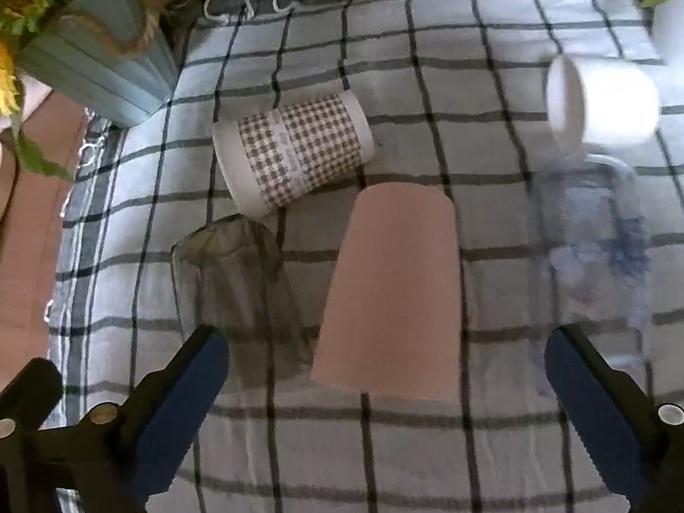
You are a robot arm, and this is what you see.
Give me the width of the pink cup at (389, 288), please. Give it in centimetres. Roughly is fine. 7
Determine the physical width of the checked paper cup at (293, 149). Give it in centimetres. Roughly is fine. 6
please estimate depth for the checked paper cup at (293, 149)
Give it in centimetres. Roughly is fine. 24
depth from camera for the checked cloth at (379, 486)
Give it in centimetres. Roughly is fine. 20
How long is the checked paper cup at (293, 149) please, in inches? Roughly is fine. 4
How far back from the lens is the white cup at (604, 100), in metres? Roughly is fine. 0.21
